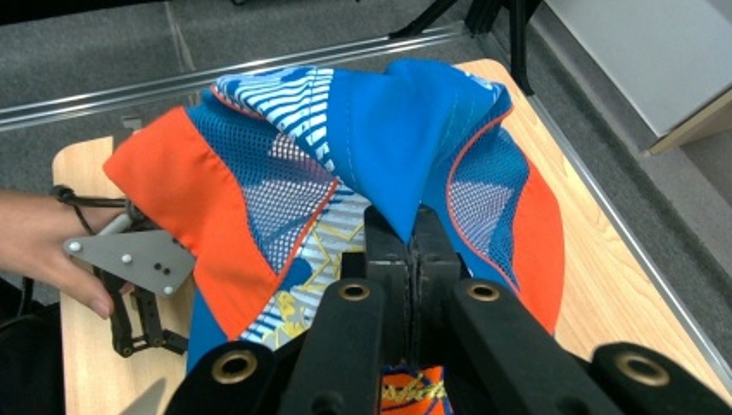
In camera coordinates, pixel (337, 327) has a depth of 2.4 in.
In this image, the depth of pixel (491, 54) is roughly 57.3 in.
Seen from the camera, pixel (25, 172) lies at a depth of 41.7 in.
